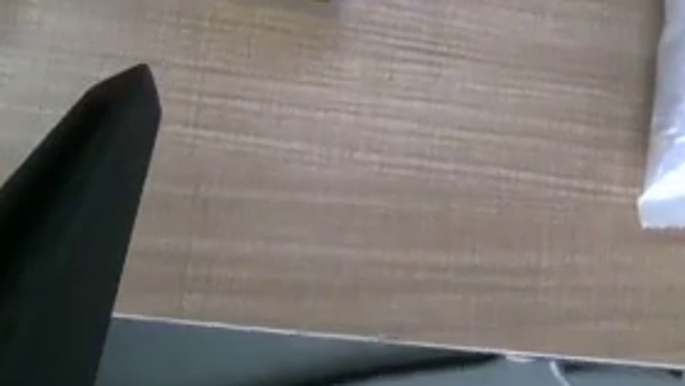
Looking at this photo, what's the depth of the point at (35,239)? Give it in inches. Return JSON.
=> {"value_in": 3.5}
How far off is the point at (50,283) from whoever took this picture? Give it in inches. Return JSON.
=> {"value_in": 3.4}
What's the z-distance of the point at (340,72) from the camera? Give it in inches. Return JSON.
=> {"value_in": 11.9}
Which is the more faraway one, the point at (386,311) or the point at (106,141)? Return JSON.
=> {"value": "point at (386,311)"}
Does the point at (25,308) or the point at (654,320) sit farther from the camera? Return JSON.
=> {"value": "point at (654,320)"}
